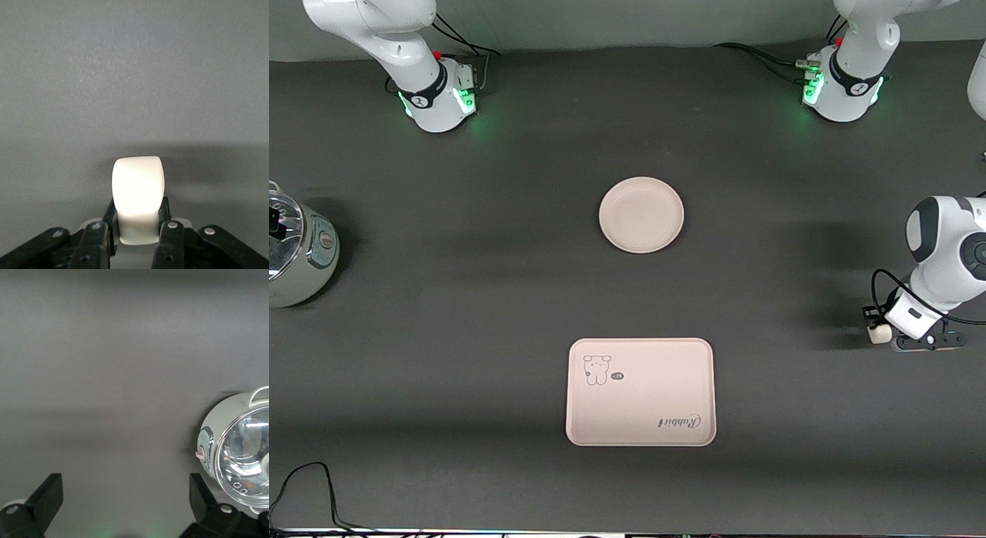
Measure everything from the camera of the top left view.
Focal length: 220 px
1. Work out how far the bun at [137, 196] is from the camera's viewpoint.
It's 139 mm away.
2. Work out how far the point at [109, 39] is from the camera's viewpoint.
It's 172 mm away.
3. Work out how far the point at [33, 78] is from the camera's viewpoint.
It's 180 mm away.
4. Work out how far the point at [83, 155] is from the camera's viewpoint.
It's 182 mm away.
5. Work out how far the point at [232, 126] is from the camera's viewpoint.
It's 168 mm away.
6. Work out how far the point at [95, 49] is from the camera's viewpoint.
It's 174 mm away.
